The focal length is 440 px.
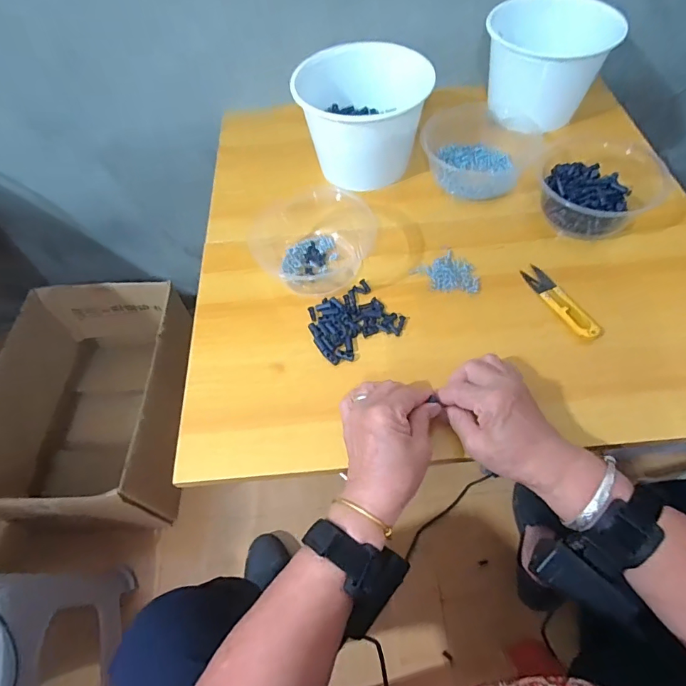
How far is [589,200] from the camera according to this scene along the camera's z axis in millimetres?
482

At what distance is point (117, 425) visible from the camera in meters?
1.003

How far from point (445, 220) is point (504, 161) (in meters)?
0.115

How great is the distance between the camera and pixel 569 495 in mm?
322

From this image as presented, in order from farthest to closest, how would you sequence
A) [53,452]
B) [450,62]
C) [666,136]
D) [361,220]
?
[53,452] → [666,136] → [450,62] → [361,220]

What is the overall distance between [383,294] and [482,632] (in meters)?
0.564

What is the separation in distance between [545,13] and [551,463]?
533 millimetres

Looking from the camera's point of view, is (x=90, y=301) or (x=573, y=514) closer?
(x=573, y=514)

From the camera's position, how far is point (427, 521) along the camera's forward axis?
2.576ft

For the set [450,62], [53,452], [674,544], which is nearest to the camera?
[674,544]

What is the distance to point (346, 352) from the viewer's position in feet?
1.437

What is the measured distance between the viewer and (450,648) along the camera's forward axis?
0.685m

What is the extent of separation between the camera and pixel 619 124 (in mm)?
587

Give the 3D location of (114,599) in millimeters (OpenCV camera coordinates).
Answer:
(-357, 401, 691)

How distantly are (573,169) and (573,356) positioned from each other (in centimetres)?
22.5

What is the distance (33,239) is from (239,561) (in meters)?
0.727

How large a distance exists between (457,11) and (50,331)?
35.84 inches

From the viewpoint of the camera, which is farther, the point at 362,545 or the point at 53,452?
the point at 53,452

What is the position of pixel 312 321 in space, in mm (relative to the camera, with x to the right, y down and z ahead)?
(-32, -23, 462)

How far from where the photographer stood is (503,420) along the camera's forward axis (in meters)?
0.339

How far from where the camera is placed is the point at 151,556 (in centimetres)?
79.6

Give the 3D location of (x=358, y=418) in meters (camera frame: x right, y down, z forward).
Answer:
(0.012, 0.062, 0.360)

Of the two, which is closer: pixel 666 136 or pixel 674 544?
pixel 674 544
